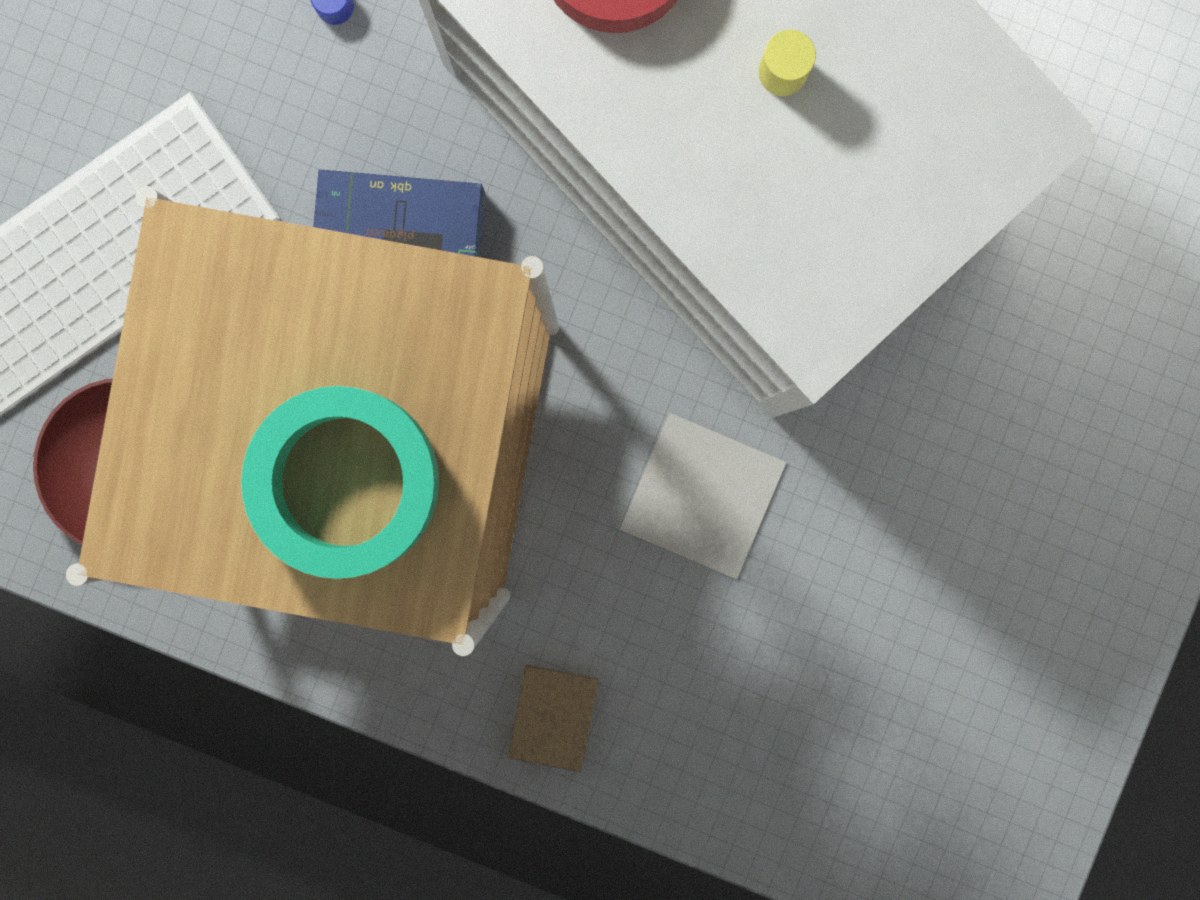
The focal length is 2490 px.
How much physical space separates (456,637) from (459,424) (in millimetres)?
127

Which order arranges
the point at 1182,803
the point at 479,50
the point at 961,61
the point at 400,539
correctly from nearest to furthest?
the point at 400,539, the point at 961,61, the point at 479,50, the point at 1182,803

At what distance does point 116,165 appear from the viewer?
2078mm

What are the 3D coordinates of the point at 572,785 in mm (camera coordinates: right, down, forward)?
(-23, 282, 2090)

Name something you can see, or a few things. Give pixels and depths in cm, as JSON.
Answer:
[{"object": "cylinder", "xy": [786, 62], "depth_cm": 161.4}, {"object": "box", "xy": [402, 209], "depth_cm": 202.5}]

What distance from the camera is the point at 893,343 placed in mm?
2094

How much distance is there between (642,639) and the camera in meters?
2.091

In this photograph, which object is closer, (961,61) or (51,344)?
(961,61)

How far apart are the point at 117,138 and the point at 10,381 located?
223 mm

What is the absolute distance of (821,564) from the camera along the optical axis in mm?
2092

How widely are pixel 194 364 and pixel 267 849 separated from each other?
1.207 m

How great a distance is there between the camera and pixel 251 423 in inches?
58.35

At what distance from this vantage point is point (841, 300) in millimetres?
1681

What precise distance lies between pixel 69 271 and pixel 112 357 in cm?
8.0

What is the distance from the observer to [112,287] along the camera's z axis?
2.077 metres

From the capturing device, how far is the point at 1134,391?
6.869 ft

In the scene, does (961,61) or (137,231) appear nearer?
(961,61)

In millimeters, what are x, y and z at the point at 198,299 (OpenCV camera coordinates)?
(-239, -90, 1483)
